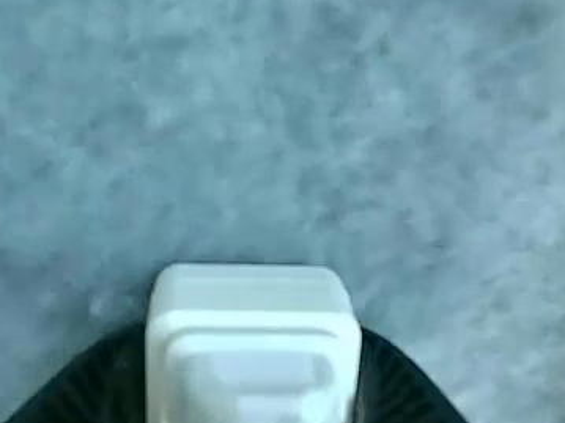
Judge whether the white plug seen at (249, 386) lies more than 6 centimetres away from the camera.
Yes
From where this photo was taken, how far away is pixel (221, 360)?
9.4 centimetres
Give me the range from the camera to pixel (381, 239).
11.2 centimetres
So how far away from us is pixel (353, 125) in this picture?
10.5 centimetres
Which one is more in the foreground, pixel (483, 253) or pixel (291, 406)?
Pixel (291, 406)
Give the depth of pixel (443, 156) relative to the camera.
10.7 centimetres
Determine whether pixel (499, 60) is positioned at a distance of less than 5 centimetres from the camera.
No
